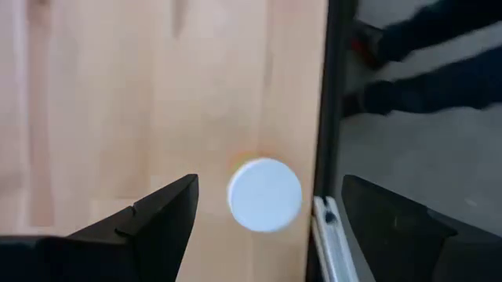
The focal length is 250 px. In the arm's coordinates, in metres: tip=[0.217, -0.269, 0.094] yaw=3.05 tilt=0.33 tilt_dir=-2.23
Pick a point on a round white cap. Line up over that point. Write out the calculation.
Round white cap: pixel (263, 194)
Where the gripper would land: (253, 166)
Offset right in the image ≈ 0.007 m
Offset up in the image ≈ -0.018 m
Image right, in the arm's axes = (cos(yaw), sin(yaw)) = (cos(3.05), sin(3.05)) = (-0.996, 0.091)
Image up, in the arm's axes = (-sin(yaw), cos(yaw)) = (-0.091, -0.996)
Move = offset right × image right + offset up × image up = 0.007 × (-0.996, 0.091) + (-0.018) × (-0.091, -0.996) = (-0.005, 0.019) m
Target = tip + move = (0.217, -0.269) + (-0.005, 0.019) = (0.212, -0.250) m
Length of the move = √((-0.005)² + 0.019²) = 0.01965 m
Lined up before moving (within 0.02 m)? 0.01965 < 0.02, so yes
